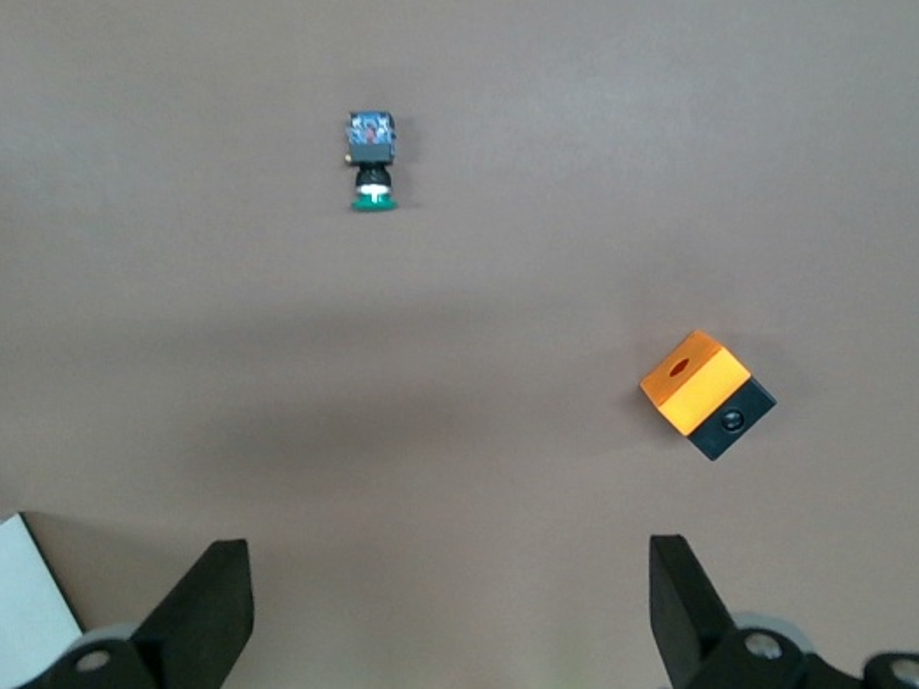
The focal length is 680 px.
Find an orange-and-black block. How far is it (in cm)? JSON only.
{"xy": [707, 395], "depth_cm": 53.7}
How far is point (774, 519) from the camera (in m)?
0.637
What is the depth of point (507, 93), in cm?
57.1
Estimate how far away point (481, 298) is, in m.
0.600
